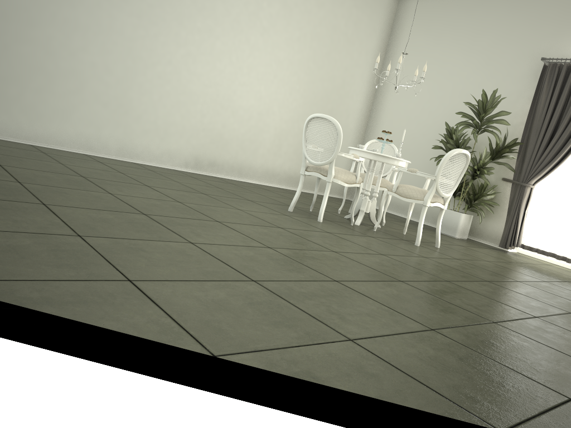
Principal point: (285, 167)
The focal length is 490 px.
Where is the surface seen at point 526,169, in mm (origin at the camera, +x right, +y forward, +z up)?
(3195, 6538, -29)

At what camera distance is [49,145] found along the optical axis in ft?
18.2

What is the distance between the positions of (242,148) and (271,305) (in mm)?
5356

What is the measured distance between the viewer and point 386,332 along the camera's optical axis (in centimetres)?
203

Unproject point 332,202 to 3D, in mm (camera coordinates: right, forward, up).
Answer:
(732, 7649, -537)

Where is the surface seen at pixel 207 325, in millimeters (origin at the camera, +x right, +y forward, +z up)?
(-262, 1645, -529)

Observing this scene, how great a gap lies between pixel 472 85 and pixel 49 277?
23.3 feet

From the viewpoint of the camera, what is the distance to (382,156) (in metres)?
5.33

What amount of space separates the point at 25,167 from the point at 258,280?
2493mm

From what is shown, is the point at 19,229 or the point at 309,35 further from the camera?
the point at 309,35

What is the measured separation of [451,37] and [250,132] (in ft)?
12.0

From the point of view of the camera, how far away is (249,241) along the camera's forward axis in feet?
10.4

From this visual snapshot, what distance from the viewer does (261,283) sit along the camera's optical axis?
2.29m

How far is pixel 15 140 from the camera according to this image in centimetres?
531

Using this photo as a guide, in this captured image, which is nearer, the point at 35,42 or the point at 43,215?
the point at 43,215

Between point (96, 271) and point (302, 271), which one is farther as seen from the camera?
point (302, 271)

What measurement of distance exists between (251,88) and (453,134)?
291cm

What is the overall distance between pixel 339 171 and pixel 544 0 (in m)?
4.36

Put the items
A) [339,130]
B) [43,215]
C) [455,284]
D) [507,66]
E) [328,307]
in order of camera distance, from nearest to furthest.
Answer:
[328,307]
[43,215]
[455,284]
[339,130]
[507,66]

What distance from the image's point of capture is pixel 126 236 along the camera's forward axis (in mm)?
2545

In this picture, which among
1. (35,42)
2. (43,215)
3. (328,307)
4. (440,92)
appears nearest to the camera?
(328,307)

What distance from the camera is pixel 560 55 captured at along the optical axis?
263 inches

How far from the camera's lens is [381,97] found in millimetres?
8825
